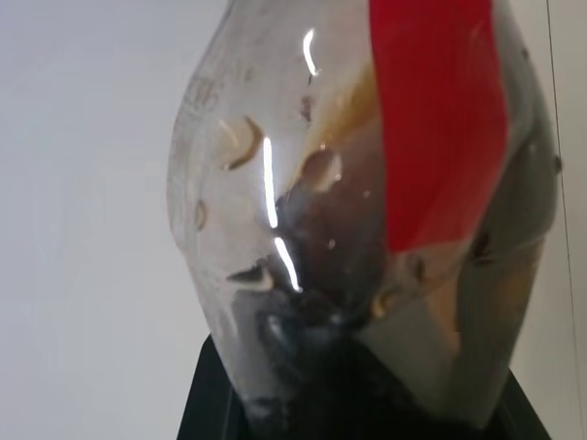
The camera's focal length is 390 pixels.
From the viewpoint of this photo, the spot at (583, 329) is 8 in away.
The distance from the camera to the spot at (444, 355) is 3 in.
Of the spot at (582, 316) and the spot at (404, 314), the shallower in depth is the spot at (404, 314).
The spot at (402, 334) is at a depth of 3 in.
